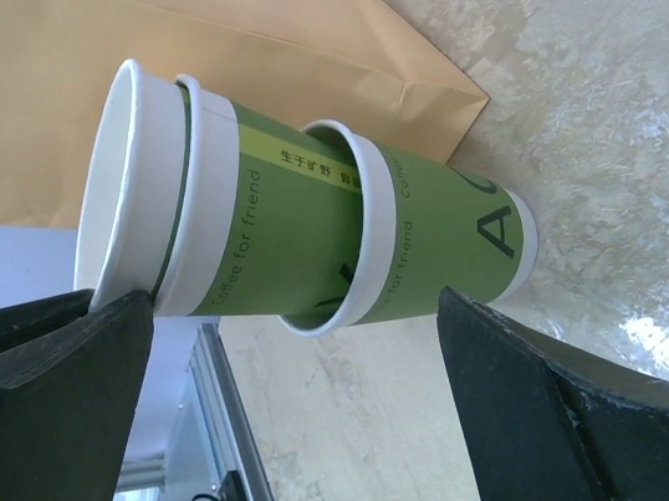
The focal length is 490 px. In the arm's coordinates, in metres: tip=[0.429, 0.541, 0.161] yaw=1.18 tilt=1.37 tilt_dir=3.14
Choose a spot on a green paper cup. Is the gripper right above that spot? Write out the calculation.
Green paper cup: pixel (290, 234)
Spot straight below the gripper: (573, 320)
Gap right in the picture ≈ 0.001 m
Gap up in the picture ≈ 0.020 m
Picture right, in the arm's axes = (cos(yaw), sin(yaw)) = (cos(1.18), sin(1.18)) = (0.381, 0.925)
Picture up, in the arm's axes = (-sin(yaw), cos(yaw)) = (-0.925, 0.381)
Move = gap right · picture right + gap up · picture up = 0.001 · (0.381, 0.925) + 0.020 · (-0.925, 0.381) = (-0.018, 0.009) m
New position = tip + move = (0.429, 0.541) + (-0.018, 0.009) = (0.411, 0.550) m
Distance to move = √((-0.018)² + 0.009²) = 0.02012 m
Lined up (within 0.02 m)? 0.02012 ≥ 0.02, so no
